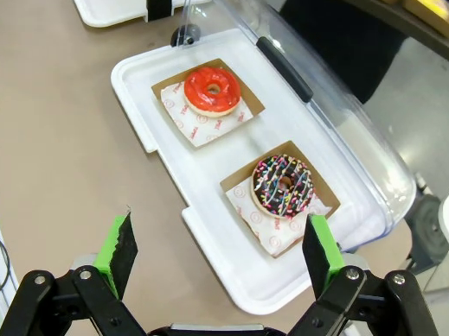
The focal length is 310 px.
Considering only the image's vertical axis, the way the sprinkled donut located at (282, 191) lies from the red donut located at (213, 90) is down.
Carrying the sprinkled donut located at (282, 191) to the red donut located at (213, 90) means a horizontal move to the left in the frame.
